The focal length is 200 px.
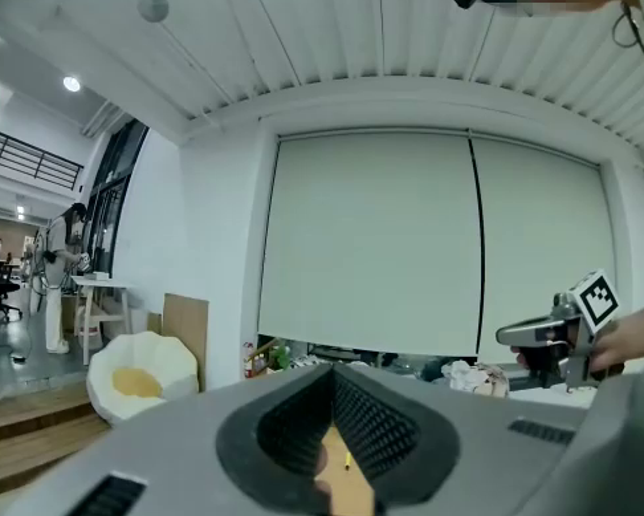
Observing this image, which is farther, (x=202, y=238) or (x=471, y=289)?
(x=202, y=238)

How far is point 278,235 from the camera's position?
1664 mm

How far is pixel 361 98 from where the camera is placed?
4.416 feet

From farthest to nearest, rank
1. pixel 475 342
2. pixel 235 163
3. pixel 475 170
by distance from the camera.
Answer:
pixel 235 163, pixel 475 170, pixel 475 342

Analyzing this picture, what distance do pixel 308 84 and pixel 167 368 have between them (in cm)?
262.6

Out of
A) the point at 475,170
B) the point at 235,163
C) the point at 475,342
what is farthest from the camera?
the point at 235,163

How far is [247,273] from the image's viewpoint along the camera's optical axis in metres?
1.498

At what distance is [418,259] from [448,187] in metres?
0.648

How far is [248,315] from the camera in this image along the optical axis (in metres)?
1.499

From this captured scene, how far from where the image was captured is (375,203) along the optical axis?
149.6cm

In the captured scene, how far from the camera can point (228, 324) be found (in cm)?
144.1

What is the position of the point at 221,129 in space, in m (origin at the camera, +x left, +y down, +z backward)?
(1.016, -1.301, -1.742)

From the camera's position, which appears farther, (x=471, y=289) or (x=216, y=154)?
(x=216, y=154)

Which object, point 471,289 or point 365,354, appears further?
point 365,354

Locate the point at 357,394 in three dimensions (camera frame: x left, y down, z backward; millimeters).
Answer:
(-15, 62, -78)

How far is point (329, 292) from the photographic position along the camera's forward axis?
1487 mm

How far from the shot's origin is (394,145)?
60.07 inches

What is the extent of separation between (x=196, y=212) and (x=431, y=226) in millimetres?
2004

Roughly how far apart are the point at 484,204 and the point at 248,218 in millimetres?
1876

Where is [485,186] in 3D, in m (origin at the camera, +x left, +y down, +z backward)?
(-1.328, -0.609, -1.307)

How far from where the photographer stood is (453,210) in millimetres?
1350

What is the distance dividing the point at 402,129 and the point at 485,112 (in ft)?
2.412

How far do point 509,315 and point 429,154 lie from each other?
1.446 metres
